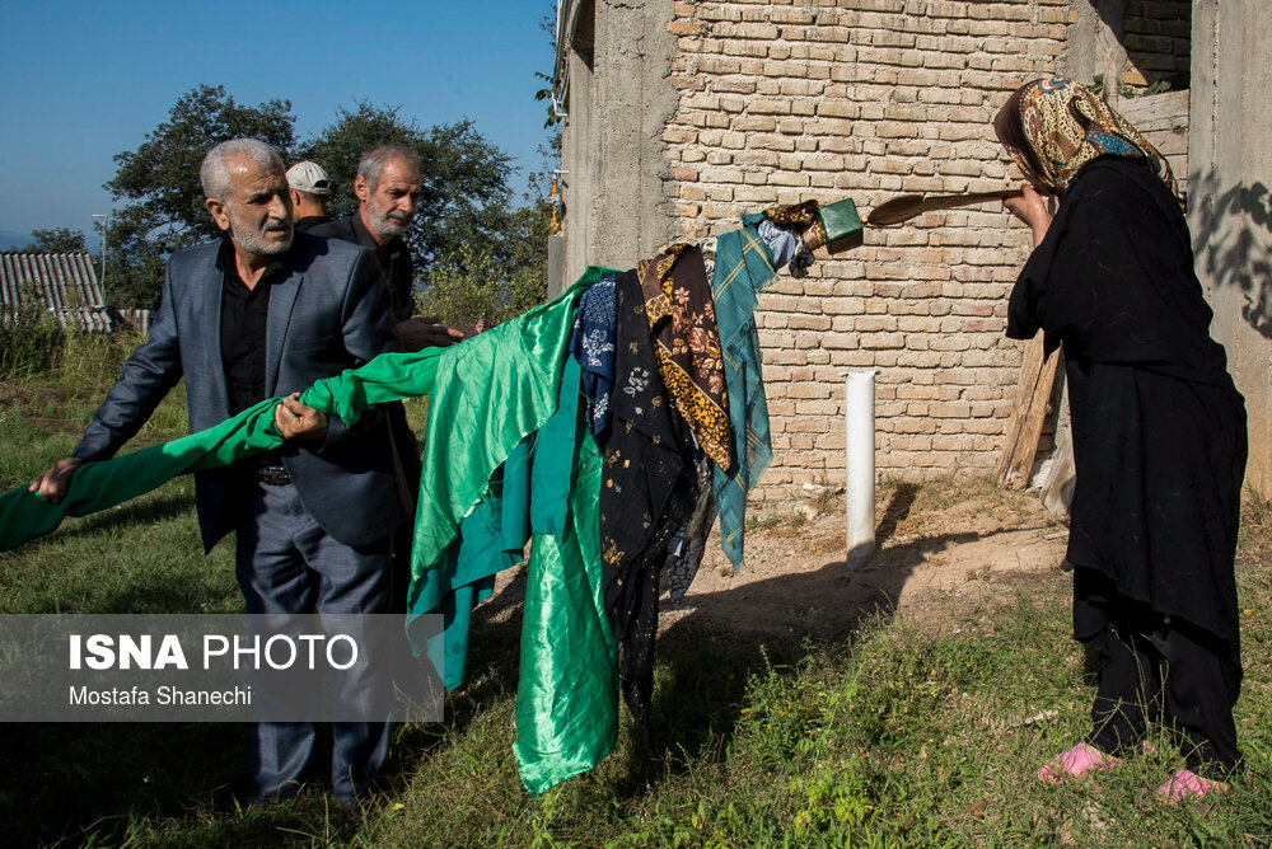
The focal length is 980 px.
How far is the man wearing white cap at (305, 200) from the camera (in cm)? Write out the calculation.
Endpoints: (303, 160), (315, 225)
Physical size ≈ 34.6 cm
Size in pixels = √((315 - 303)² + (225 - 160)²) = 66 px
Depth = focal length × physical size / size in pixels = 980 × 34.6 / 66 = 513.8 cm
